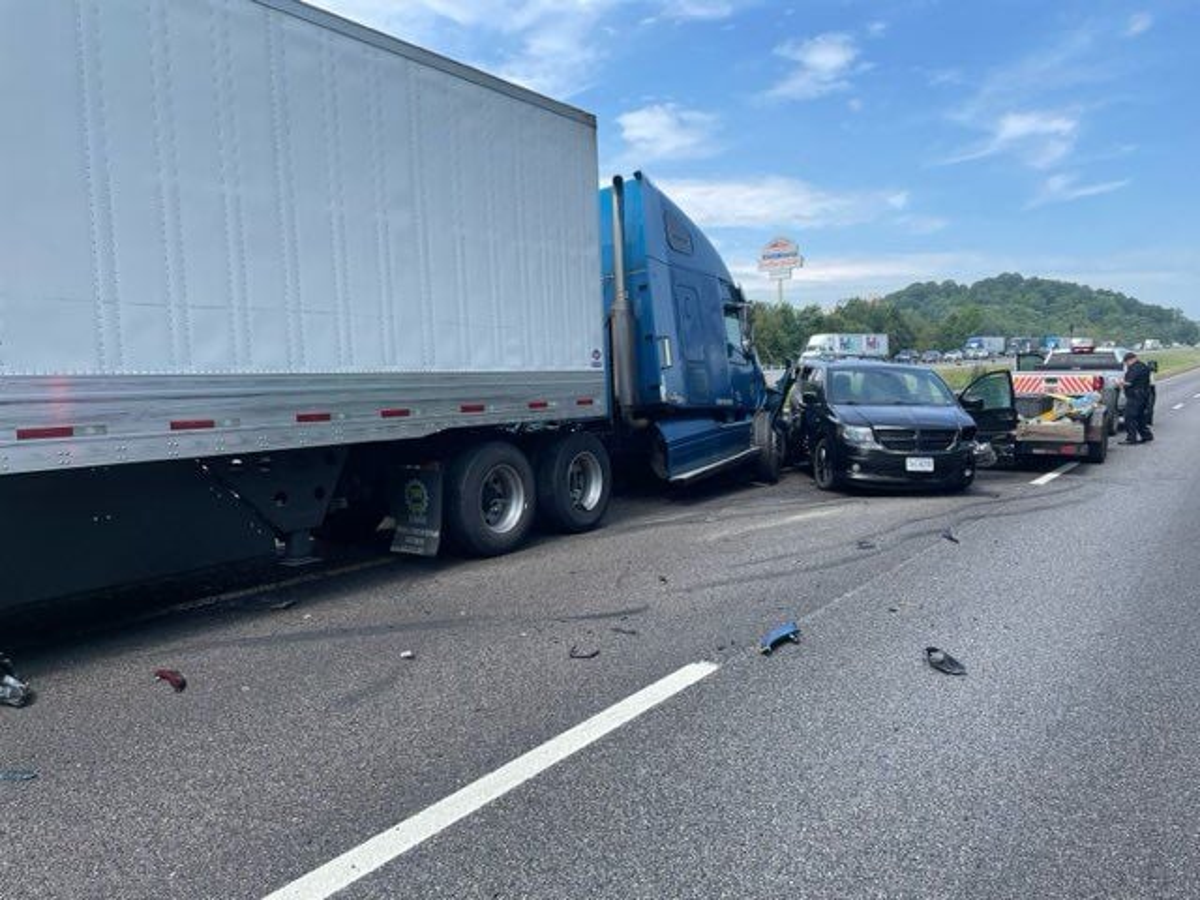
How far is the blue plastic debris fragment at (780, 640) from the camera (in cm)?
500.0
